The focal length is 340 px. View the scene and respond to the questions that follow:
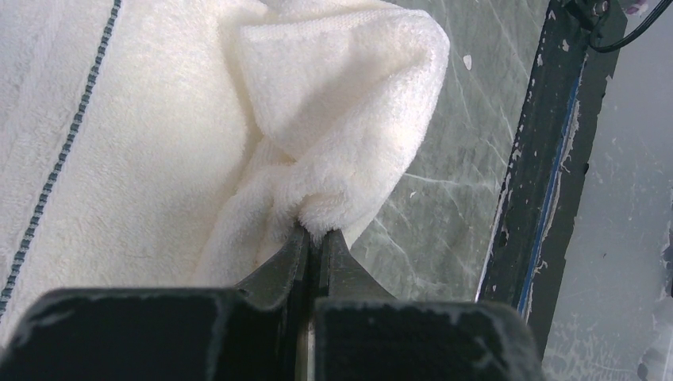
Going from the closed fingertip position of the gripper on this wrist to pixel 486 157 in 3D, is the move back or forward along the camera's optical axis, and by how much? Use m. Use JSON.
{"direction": "forward", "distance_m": 0.108}

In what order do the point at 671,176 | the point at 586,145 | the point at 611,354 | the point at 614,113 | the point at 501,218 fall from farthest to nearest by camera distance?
the point at 671,176
the point at 611,354
the point at 614,113
the point at 586,145
the point at 501,218

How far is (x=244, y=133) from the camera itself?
0.483 feet

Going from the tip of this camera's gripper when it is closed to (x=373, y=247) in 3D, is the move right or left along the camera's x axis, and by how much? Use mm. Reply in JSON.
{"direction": "right", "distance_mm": 29}

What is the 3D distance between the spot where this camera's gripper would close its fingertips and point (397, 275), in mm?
93

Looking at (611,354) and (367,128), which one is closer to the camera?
(367,128)

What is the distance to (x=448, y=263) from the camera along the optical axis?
0.807ft

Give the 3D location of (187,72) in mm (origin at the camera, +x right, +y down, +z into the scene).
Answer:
(-58, -47, 133)

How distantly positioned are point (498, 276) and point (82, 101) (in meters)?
0.289

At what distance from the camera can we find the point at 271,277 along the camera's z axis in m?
0.088

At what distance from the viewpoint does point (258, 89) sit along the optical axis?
0.138m

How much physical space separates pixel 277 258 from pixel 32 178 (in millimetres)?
85

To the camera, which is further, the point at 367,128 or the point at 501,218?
the point at 501,218

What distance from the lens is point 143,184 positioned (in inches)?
5.03

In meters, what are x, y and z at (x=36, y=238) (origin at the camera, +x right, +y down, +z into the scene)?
(-0.100, 0.015, 0.113)

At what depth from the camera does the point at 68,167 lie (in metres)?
0.115

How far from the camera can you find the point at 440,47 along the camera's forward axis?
0.439 ft

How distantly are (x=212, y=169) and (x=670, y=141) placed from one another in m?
0.562

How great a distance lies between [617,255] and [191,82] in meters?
0.465

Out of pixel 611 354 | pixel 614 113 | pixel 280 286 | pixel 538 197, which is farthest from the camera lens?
pixel 611 354

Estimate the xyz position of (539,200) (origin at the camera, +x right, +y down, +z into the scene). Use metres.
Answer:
(0.177, 0.007, 0.295)

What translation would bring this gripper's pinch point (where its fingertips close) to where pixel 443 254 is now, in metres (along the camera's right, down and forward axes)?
(0.082, 0.026, 0.093)

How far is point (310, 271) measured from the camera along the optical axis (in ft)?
0.350

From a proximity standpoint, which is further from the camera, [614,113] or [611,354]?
[611,354]

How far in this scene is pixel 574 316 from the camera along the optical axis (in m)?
0.342

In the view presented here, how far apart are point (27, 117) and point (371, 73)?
11.9 cm
